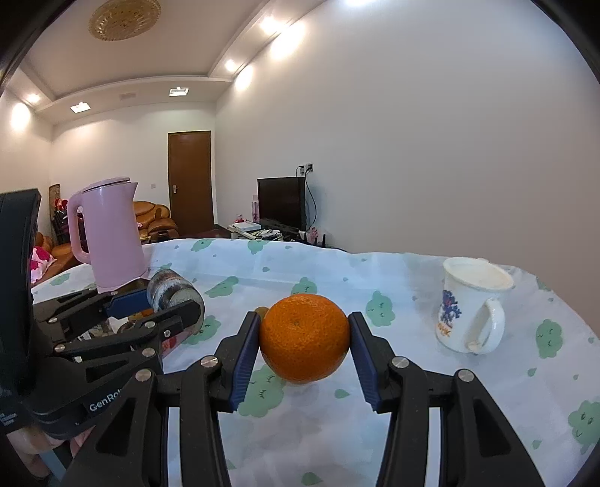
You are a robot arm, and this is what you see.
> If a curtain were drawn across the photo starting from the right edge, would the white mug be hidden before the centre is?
Yes.
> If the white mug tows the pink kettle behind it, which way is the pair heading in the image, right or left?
Right.
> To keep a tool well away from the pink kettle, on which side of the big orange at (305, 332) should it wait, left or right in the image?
Right.
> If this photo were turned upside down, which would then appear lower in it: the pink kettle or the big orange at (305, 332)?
The pink kettle.
